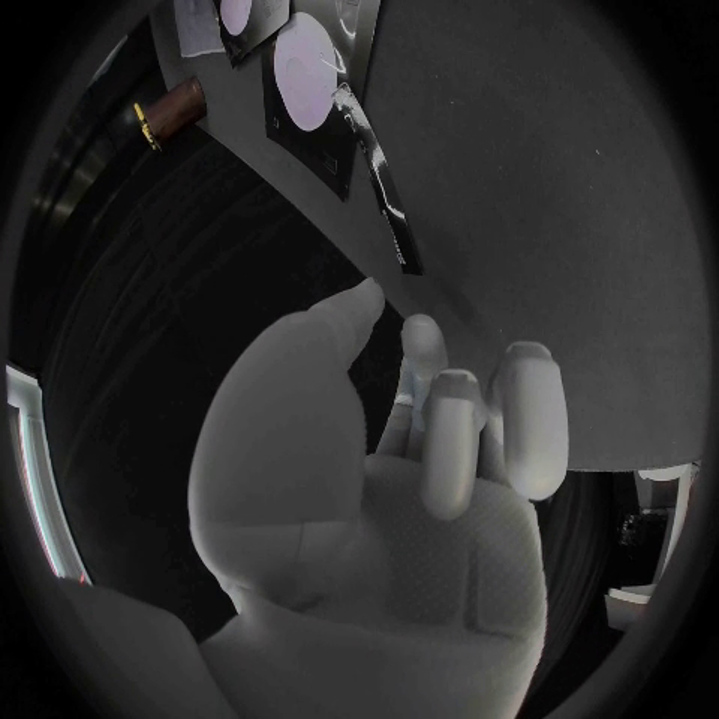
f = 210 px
camera to the thin dark strip at column 387, row 204 distance pls
Answer in millimeters. Return JSON. -> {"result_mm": 152}
Guess how far pixel column 411, row 285 is from the lens. Answer in millimeters. Return JSON. -> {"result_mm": 205}
Could you estimate how far pixel column 465, row 199 is from the camera (millimeters)? Return JSON. -> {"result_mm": 107}
Pixel column 466, row 187 — depth (millimeters)? Return JSON. -> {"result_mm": 101}
Under 89 mm from the camera, pixel column 432, row 253? Return JSON. -> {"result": false}
Measure the straight-line distance from the thin dark strip at column 387, row 204 to pixel column 465, row 199. Answer in millimeters. Return JSON. -> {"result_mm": 68}
I'd like the distance from the camera to pixel column 373, row 190. Answer in millimeters. Return JSON. -> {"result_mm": 153}
